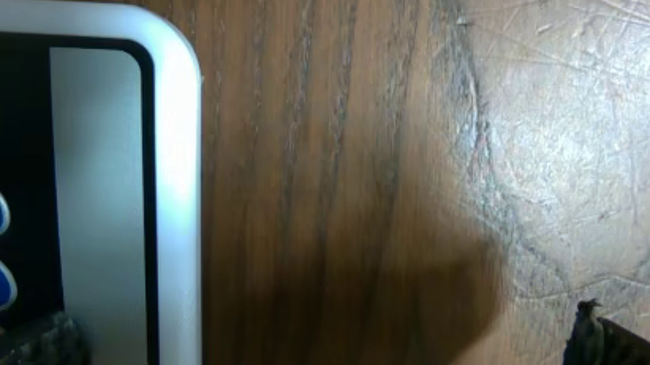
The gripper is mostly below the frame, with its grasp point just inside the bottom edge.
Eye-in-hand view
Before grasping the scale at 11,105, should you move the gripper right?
no
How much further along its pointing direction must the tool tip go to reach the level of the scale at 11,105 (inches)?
0.4 inches in the pointing direction.
